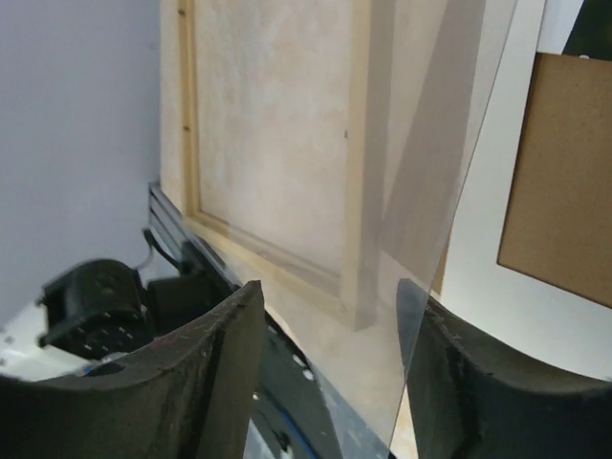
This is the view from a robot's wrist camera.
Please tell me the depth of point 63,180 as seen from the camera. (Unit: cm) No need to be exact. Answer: 64 centimeters
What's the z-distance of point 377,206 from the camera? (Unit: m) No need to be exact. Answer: 0.23 meters
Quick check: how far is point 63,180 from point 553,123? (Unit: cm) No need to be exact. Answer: 67 centimeters
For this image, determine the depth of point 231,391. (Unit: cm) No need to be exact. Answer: 11 centimeters
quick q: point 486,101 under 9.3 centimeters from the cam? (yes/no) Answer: no
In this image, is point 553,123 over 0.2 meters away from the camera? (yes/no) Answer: no
